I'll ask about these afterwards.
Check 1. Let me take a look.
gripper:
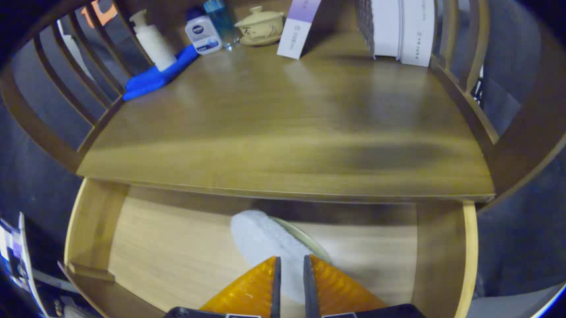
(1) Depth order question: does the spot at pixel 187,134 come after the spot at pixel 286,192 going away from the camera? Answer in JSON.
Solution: {"value": true}
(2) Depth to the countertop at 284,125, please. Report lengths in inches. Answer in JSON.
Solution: {"value_in": 6.5}
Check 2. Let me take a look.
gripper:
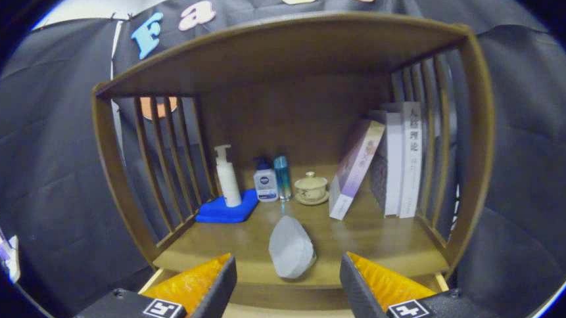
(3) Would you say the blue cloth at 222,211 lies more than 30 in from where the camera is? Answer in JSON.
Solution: {"value": false}
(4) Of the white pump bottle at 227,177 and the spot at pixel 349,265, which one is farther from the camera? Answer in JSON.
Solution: {"value": "white pump bottle at 227,177"}
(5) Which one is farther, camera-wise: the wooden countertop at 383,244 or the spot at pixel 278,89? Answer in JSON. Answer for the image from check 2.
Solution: {"value": "spot at pixel 278,89"}
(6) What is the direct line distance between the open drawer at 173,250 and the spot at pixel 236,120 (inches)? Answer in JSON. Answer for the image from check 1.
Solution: {"value_in": 8.7}
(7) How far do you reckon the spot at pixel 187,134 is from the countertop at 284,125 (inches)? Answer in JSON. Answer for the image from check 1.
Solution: {"value_in": 3.9}
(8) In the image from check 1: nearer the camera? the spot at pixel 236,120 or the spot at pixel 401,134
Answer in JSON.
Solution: {"value": "spot at pixel 401,134"}
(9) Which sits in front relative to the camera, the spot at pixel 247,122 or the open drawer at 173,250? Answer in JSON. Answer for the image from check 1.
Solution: {"value": "spot at pixel 247,122"}
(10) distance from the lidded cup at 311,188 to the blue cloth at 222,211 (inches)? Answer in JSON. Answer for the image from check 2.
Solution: {"value_in": 9.0}
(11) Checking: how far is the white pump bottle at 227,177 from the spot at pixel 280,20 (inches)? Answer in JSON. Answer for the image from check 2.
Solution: {"value_in": 17.2}
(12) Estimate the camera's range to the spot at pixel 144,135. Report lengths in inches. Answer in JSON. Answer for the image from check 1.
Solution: {"value_in": 8.6}
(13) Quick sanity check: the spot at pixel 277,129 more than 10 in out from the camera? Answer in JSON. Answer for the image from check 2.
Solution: {"value": true}
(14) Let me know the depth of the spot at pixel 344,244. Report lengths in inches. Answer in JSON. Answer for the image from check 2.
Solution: {"value_in": 13.3}
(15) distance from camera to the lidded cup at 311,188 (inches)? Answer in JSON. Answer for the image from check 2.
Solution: {"value_in": 19.9}
